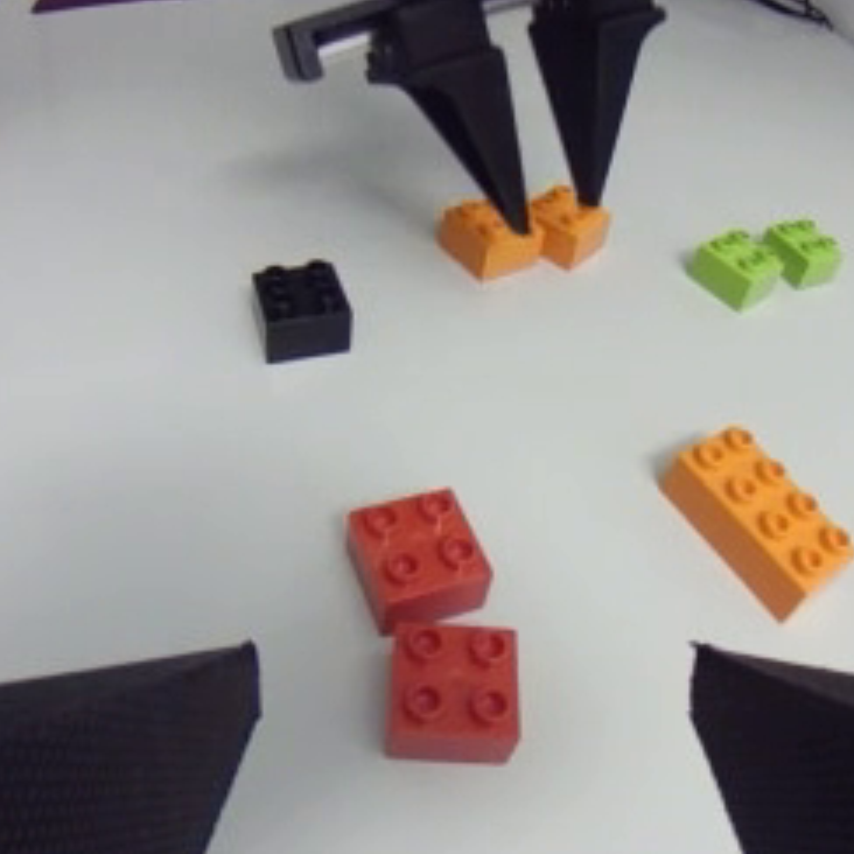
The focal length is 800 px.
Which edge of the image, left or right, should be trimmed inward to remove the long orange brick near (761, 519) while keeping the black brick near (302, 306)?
right
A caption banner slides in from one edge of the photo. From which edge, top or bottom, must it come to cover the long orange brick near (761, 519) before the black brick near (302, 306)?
bottom
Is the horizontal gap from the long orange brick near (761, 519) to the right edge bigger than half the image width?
no
